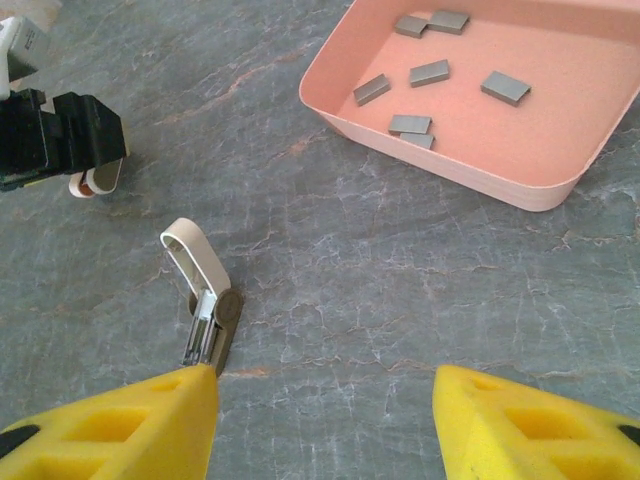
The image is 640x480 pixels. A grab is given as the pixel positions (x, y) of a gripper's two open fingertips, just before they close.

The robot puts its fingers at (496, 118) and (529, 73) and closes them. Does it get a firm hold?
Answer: Yes

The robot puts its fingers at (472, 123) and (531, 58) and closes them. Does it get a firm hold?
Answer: Yes

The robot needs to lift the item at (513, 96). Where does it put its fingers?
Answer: [[485, 113], [524, 70]]

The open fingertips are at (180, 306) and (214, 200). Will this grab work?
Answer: Yes

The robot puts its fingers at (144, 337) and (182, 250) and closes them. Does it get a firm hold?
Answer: No

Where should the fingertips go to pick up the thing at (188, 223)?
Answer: [[183, 292], [204, 219]]

